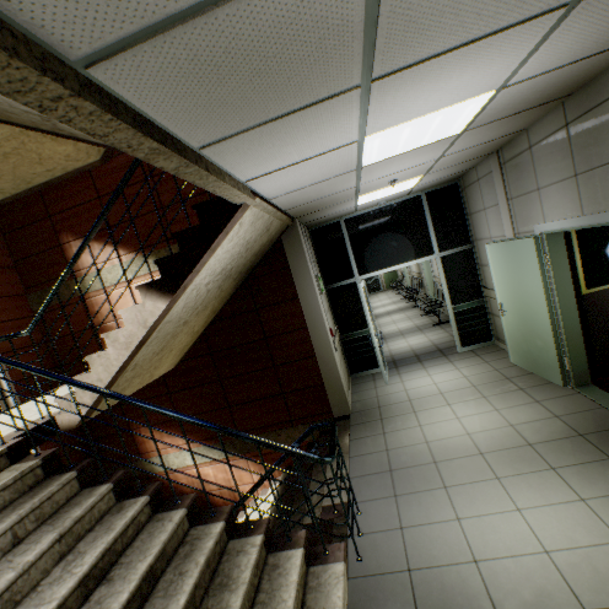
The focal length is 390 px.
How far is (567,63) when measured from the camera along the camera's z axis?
115 inches

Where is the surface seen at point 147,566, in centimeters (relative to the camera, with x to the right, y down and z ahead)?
(-106, 178, 247)

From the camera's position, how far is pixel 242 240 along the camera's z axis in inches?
175

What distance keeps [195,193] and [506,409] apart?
5524 millimetres

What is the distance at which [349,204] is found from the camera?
6.57 m

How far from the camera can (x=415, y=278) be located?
1635 centimetres

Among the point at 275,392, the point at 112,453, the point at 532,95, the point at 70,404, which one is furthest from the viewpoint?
the point at 112,453

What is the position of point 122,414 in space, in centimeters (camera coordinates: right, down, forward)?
(-339, 206, 698)

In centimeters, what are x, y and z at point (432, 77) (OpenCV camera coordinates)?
(72, -127, 238)

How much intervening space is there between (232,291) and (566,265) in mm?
4493

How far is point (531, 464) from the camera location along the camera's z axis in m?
3.88

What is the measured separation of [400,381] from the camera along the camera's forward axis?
7.37m

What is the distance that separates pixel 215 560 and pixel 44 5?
10.6 ft

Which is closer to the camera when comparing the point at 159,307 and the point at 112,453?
the point at 159,307

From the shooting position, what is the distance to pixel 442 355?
27.0 ft

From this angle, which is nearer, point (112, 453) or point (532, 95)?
point (532, 95)

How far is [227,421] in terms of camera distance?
22.2 feet

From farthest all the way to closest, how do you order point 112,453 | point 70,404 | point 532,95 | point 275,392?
point 112,453 → point 275,392 → point 70,404 → point 532,95

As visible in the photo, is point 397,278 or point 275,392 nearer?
point 275,392

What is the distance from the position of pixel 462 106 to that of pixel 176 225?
4.69m

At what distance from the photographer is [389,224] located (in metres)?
8.01

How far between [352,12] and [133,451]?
753 cm

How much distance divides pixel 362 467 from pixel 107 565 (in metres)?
2.99
